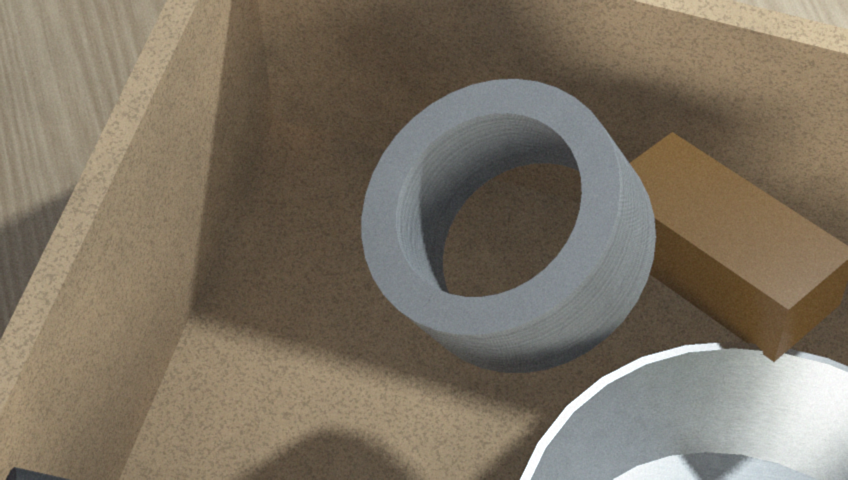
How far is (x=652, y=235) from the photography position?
643 mm

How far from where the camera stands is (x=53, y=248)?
618 mm

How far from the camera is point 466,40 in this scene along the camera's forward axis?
28.97 inches

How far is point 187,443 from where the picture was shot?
75.9 centimetres

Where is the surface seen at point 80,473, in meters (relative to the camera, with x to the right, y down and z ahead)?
(-0.145, 0.098, 0.692)

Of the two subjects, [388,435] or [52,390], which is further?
[388,435]

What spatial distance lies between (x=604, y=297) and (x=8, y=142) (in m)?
0.37

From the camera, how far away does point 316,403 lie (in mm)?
769

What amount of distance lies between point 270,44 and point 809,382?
303mm

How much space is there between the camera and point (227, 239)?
2.663 feet

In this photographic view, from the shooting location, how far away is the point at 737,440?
66.1 centimetres

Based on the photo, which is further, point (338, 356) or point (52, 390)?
point (338, 356)

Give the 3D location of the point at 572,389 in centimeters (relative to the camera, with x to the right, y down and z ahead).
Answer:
(7.0, 7.0, 77.3)

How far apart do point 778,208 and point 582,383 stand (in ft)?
0.52

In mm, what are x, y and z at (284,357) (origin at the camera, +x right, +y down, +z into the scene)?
(-66, 56, 780)

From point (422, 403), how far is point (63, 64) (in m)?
0.27

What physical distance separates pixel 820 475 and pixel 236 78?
12.37 inches

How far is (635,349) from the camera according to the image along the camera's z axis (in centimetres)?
78.3

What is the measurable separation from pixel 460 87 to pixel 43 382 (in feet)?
0.83

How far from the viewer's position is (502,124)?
649 millimetres

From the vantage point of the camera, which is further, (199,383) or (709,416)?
(199,383)
